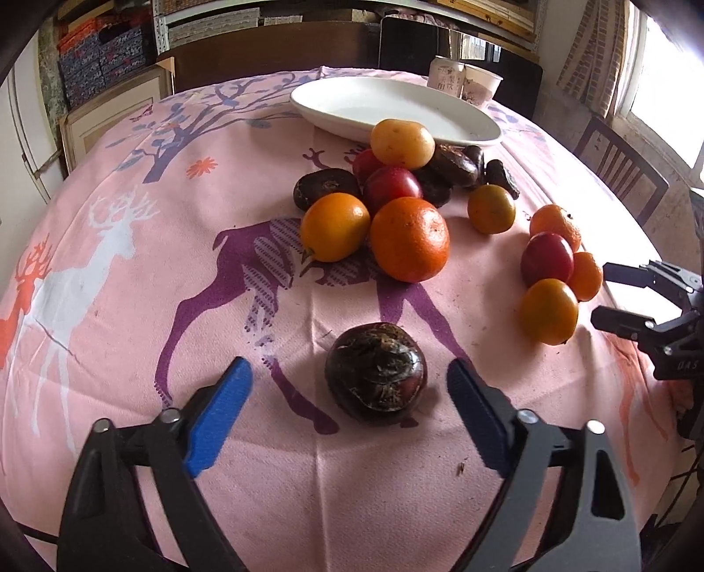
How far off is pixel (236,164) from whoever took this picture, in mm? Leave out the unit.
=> 213
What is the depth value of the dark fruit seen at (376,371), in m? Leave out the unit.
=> 0.096
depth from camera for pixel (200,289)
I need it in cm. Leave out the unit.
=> 14.0
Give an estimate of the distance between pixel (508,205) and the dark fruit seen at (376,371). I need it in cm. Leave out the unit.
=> 14.9
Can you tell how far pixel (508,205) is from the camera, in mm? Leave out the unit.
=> 159
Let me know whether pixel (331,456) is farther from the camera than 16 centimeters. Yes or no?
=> No
